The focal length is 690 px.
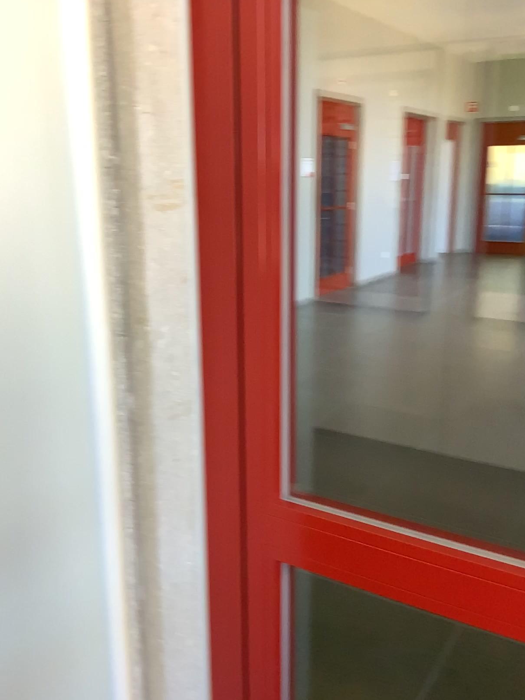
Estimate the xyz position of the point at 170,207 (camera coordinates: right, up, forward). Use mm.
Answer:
(-126, 195, 948)

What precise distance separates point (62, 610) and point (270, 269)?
0.61 metres

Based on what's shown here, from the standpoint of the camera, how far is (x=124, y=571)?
110 centimetres

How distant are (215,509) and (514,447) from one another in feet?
10.8

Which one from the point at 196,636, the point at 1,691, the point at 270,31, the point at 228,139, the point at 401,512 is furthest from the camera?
the point at 401,512

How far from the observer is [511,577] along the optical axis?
2.78 feet

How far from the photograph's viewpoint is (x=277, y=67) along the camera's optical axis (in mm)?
859

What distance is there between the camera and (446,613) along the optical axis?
940mm

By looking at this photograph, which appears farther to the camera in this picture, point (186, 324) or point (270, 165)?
point (186, 324)

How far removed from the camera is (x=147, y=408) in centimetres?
102

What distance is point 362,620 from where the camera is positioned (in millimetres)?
2486

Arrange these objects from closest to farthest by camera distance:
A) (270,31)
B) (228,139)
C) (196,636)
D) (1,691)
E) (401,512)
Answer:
(270,31), (228,139), (1,691), (196,636), (401,512)

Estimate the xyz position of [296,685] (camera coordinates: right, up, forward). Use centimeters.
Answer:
(11, -105, 218)

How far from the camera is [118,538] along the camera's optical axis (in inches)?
42.5

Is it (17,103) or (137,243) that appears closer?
(17,103)

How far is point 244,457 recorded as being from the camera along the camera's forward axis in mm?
1038

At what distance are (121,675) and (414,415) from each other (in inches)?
144

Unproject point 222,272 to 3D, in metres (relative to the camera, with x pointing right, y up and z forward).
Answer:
(-0.06, 0.11, 0.98)

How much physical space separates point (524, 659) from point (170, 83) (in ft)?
7.19

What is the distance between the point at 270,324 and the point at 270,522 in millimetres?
300

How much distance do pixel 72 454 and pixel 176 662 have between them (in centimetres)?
40

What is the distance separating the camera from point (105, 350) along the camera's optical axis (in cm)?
101

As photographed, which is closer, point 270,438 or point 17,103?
point 17,103
